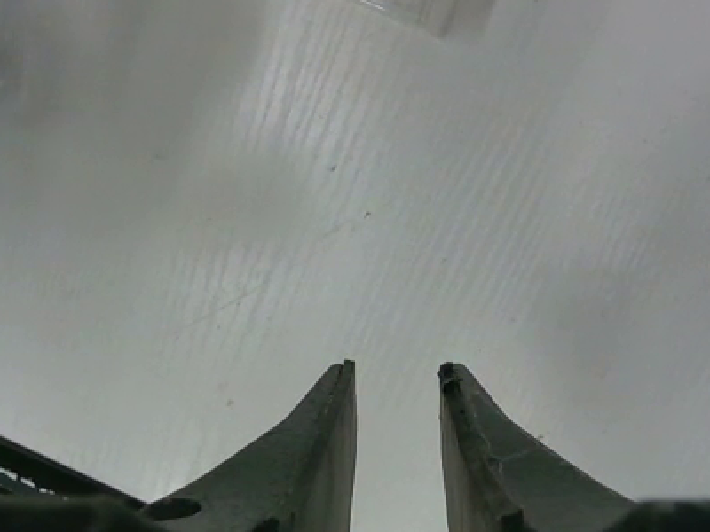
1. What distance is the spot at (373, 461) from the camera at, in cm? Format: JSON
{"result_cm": 28.2}
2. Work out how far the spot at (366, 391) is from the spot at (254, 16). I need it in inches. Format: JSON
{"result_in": 5.8}
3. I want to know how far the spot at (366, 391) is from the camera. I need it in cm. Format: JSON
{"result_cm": 27.6}
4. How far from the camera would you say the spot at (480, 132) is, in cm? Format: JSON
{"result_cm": 24.4}
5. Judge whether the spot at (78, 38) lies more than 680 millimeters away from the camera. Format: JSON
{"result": false}
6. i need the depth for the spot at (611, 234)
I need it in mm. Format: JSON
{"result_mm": 241}
